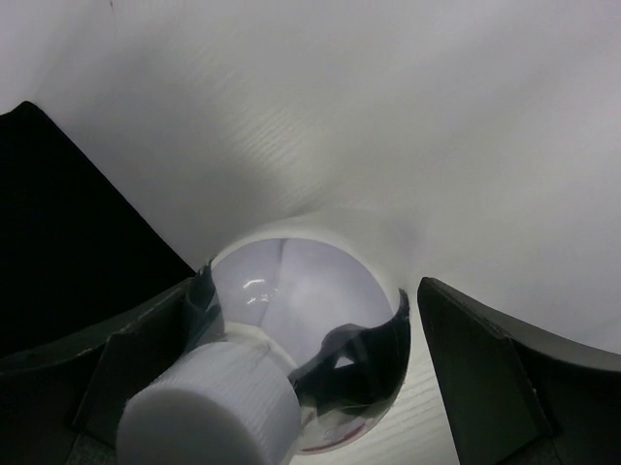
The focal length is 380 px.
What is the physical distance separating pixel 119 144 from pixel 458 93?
21.3cm

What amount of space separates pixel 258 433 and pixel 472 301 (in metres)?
0.078

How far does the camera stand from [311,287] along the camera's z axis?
0.312 feet

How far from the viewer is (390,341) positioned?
0.341ft

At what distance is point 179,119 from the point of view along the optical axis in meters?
0.238

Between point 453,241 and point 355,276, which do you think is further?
point 453,241

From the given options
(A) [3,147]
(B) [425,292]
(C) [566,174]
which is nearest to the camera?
(B) [425,292]

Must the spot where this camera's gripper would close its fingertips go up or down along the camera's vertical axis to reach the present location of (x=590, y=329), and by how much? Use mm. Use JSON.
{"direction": "down", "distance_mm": 29}

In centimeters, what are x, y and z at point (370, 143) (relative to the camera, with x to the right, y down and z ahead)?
(3.1, -5.2, 21.1)

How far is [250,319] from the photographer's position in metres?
0.088

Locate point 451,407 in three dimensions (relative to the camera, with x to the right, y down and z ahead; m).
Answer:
(0.042, 0.053, 0.116)

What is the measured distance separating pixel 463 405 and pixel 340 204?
0.439 feet

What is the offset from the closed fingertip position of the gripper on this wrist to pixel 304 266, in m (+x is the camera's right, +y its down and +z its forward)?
(-0.001, -0.012, -0.051)

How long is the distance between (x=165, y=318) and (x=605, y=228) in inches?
8.12

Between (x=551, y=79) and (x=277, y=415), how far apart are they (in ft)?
0.666

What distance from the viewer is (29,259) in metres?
0.257

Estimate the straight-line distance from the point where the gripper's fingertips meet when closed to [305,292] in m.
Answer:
0.056

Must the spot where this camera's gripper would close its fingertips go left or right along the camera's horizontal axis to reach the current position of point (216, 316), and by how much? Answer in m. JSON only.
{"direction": "left", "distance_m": 0.022}

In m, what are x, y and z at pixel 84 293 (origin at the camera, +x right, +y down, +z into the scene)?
(-0.156, 0.038, 0.256)

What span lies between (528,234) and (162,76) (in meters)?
0.234

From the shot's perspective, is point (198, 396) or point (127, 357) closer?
point (198, 396)

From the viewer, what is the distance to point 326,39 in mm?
210

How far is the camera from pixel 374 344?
3.89 inches

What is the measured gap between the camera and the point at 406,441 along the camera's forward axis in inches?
9.02

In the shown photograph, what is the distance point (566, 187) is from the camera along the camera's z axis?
19.0 cm

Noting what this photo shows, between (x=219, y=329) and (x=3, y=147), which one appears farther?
(x=3, y=147)

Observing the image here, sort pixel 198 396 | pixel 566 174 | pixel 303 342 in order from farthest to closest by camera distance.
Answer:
pixel 566 174, pixel 303 342, pixel 198 396
